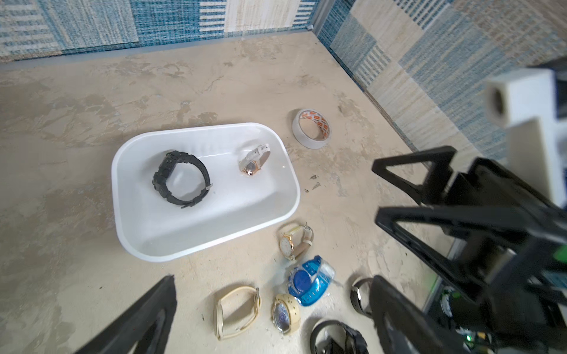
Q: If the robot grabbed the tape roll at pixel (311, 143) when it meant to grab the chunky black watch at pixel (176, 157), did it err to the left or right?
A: right
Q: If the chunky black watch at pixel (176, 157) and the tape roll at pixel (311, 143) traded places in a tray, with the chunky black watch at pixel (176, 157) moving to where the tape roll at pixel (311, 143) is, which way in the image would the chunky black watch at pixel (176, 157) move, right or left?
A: right
